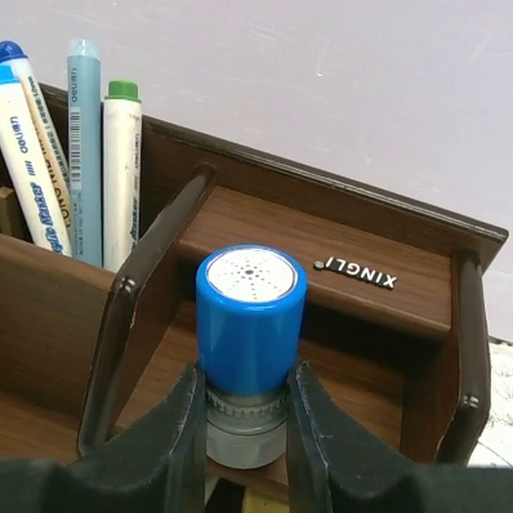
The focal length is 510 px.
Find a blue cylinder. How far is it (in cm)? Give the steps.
Position in the image: (251, 286)
Edges: (251, 245), (251, 395)
Apparent size = 395 - 245 = 150 px
True size ≈ 3.8 cm
Depth = focal length · true size / apparent size = 510 · 3.8 / 150 = 12.9 cm
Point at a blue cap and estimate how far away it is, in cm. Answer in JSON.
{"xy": [9, 50], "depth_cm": 17.5}
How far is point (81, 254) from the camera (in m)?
0.187
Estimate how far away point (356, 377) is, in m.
0.194
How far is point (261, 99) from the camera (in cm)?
35.6
